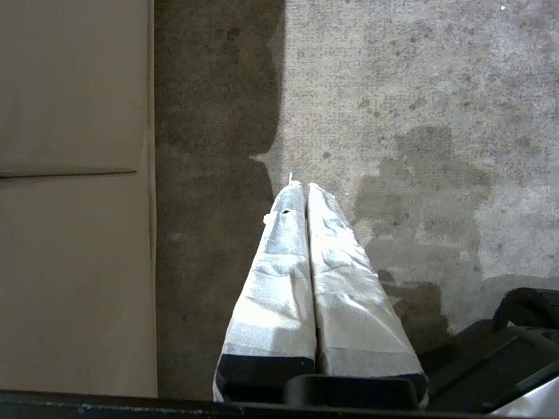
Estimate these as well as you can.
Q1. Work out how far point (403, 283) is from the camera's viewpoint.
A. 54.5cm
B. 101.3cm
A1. A

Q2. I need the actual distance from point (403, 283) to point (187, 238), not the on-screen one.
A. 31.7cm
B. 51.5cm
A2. A

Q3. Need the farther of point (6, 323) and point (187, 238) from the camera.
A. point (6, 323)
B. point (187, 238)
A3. B

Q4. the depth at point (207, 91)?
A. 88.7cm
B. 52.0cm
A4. B

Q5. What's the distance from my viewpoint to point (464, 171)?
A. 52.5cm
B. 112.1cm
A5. A

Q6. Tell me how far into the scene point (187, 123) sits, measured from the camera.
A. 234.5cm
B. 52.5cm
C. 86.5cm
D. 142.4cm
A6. B

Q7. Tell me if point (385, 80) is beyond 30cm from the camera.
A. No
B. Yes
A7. B

